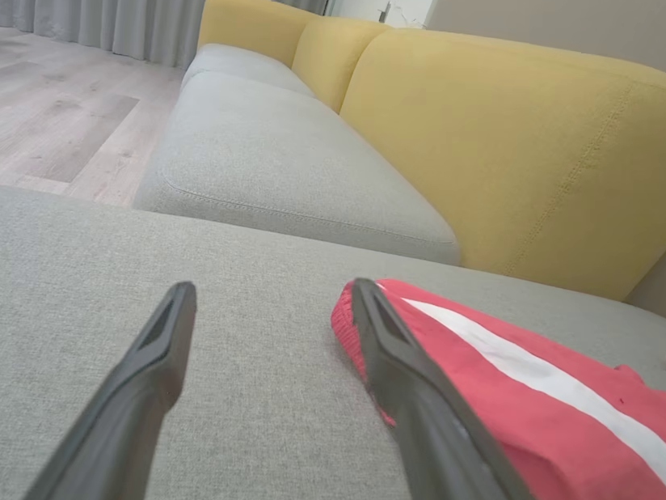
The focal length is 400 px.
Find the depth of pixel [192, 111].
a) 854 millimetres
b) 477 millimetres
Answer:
a) 854 millimetres
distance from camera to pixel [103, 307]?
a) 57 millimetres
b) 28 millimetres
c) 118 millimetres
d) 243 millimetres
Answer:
d) 243 millimetres
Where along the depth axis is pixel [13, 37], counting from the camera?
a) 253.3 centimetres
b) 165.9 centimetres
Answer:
a) 253.3 centimetres
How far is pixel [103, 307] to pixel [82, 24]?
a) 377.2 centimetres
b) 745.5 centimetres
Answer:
a) 377.2 centimetres
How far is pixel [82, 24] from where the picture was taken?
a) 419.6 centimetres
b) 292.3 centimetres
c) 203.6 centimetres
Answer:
b) 292.3 centimetres
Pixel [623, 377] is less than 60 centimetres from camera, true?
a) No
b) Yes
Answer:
b) Yes
